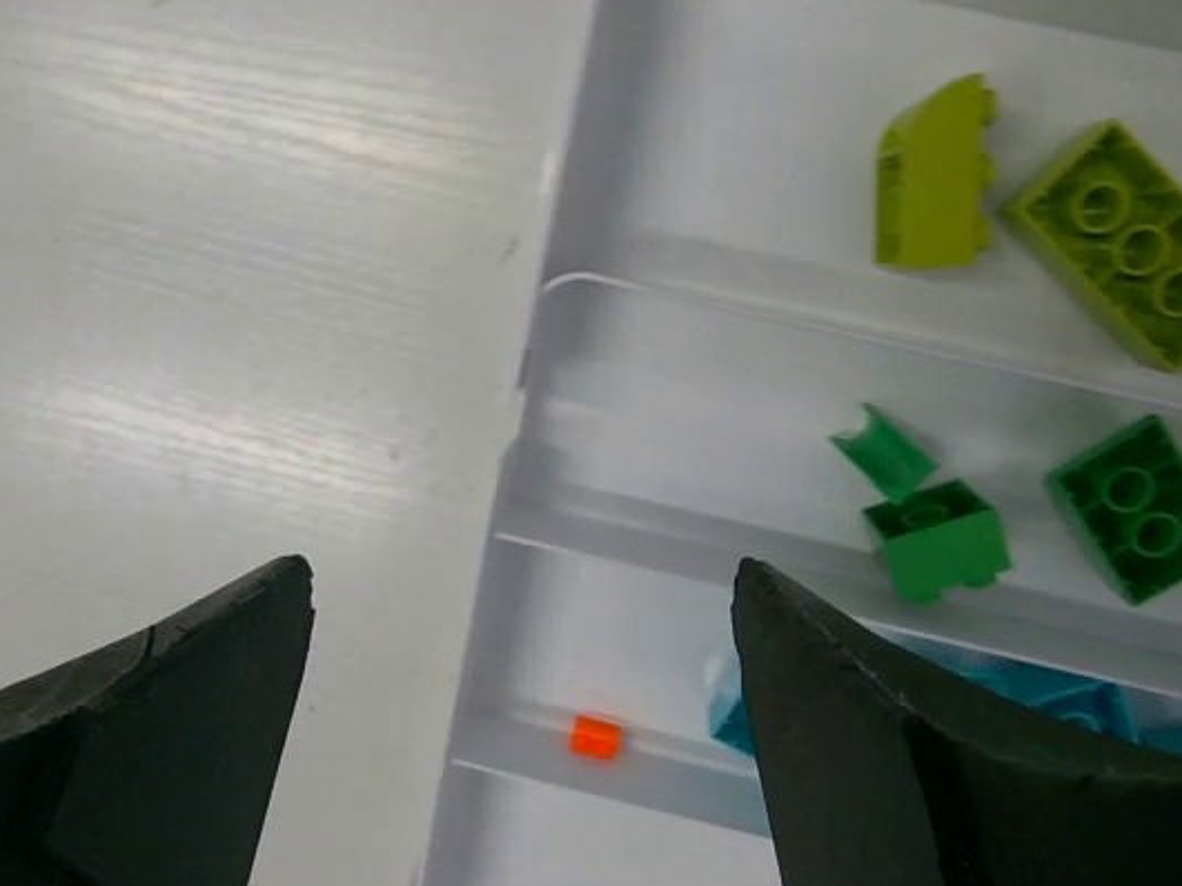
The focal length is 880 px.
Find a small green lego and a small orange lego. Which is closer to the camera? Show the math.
Small green lego: at (936, 168), depth ≈ 22.3 cm
Small orange lego: at (593, 740), depth ≈ 29.8 cm
Comparison: 22.3 < 29.8
Answer: small green lego
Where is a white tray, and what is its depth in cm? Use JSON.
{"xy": [717, 328], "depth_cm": 26.8}
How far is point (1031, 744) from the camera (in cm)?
7.2
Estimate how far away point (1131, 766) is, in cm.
6.3
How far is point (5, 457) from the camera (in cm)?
31.7
